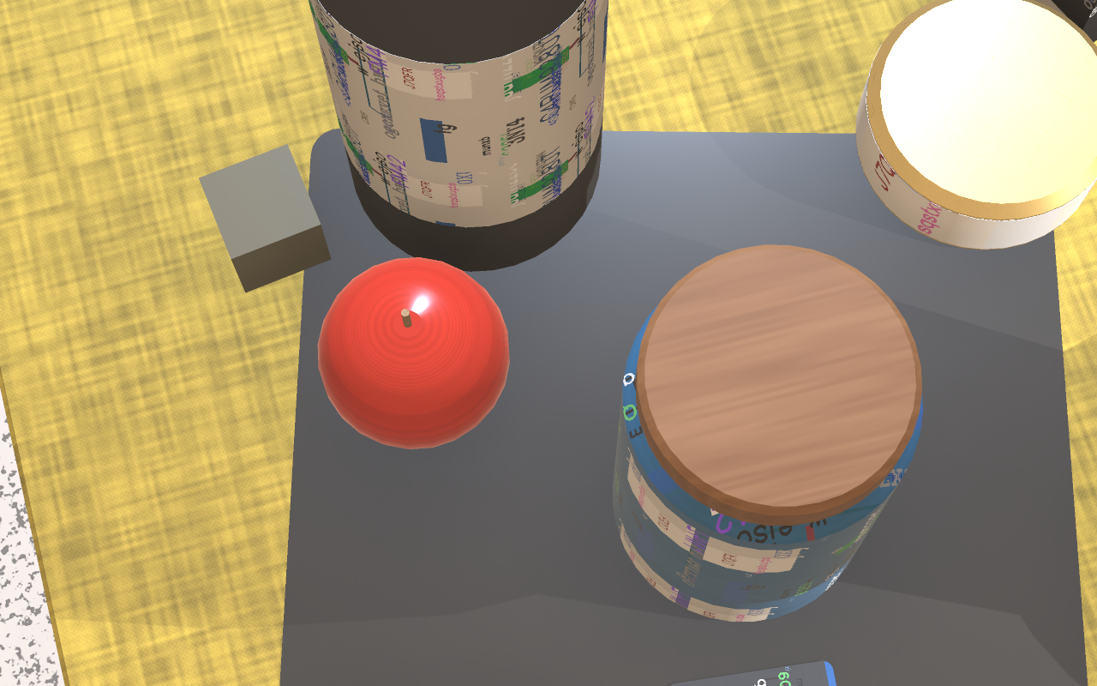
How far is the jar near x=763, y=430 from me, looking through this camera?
0.520 meters

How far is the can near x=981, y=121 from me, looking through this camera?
0.658 meters

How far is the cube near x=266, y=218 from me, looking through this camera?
0.652 meters

